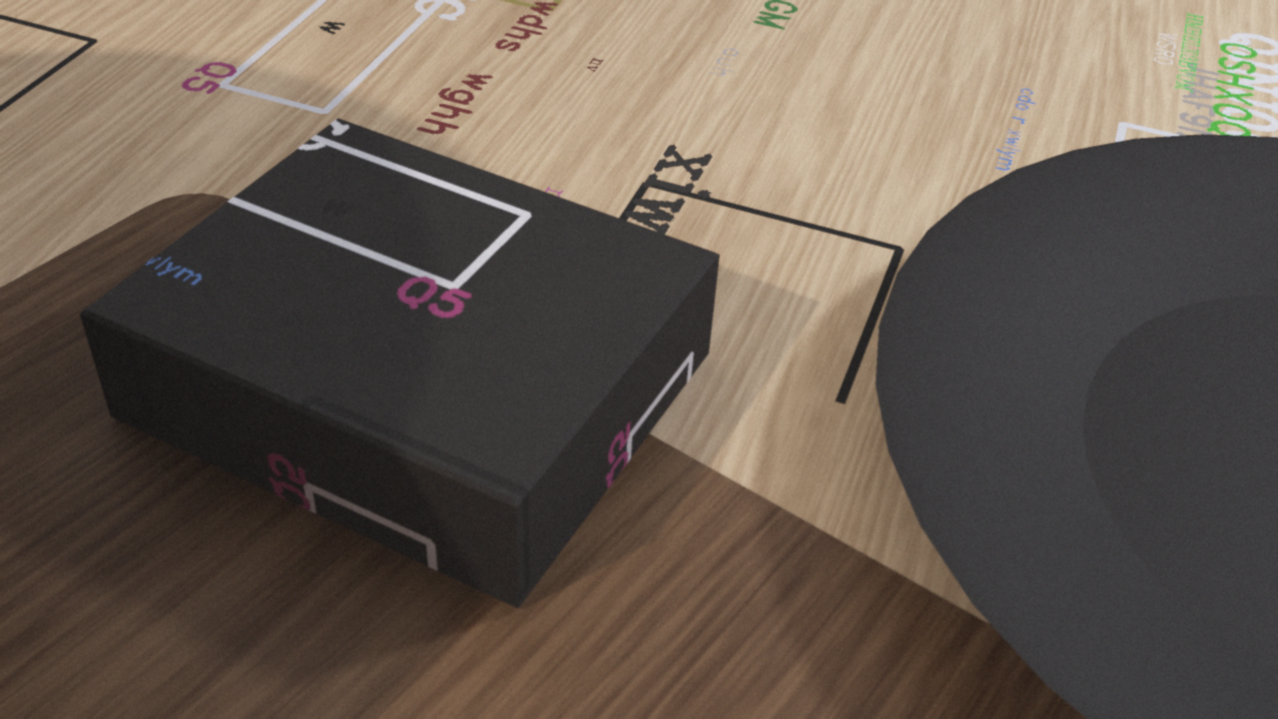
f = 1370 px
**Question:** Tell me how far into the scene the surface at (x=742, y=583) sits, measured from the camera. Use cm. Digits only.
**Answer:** 23.2

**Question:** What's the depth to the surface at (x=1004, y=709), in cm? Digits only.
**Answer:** 21.6

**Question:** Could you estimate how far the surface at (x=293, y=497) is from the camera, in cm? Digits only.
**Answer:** 23.9

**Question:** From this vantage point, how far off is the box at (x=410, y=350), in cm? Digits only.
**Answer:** 23.2

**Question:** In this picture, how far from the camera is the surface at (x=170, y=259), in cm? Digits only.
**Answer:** 24.7

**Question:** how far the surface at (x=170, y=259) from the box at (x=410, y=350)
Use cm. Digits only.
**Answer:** 5.1

